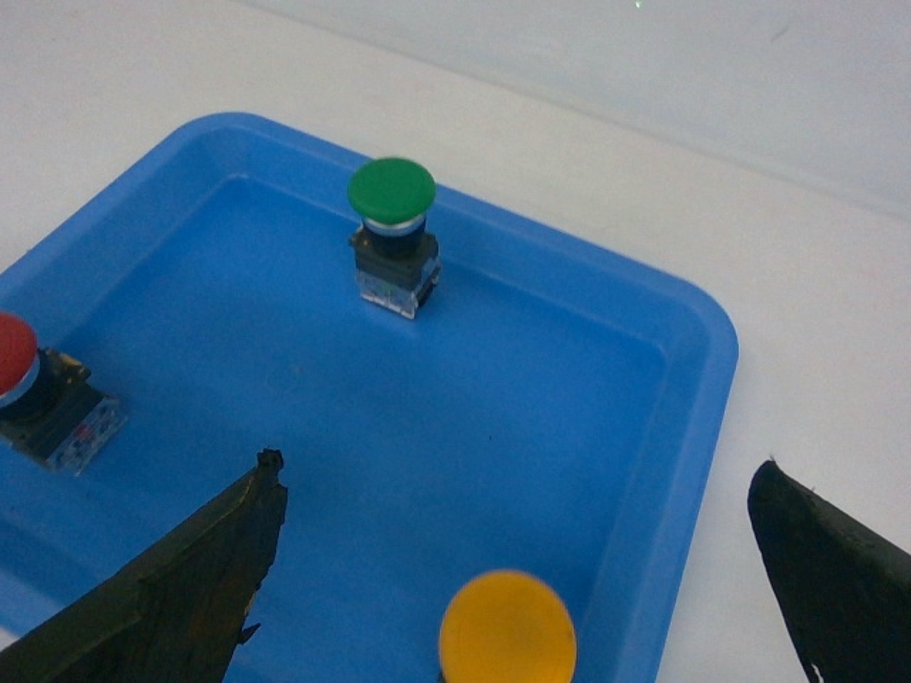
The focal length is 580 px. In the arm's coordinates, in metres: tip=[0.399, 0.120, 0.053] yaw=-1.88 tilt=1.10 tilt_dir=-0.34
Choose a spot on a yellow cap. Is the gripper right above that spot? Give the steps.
Yellow cap: pixel (508, 632)
Where the gripper would land: (485, 580)
Gap right in the image ≈ 0.006 m
Gap up in the image ≈ -0.014 m
Image right, in the arm's axes = (cos(yaw), sin(yaw)) = (cos(-1.88), sin(-1.88)) = (-0.304, -0.953)
Image up, in the arm's axes = (-sin(yaw), cos(yaw)) = (0.953, -0.304)
Move = gap right × image right + gap up × image up = 0.006 × (-0.304, -0.953) + (-0.014) × (0.953, -0.304) = (-0.015, -0.001) m
Goal = tip + move = (0.399, 0.120) + (-0.015, -0.001) = (0.384, 0.119) m
Distance to move = √((-0.015)² + (-0.001)²) = 0.015 m
Lined up (within 0.02 m)? 0.015 < 0.02, so yes
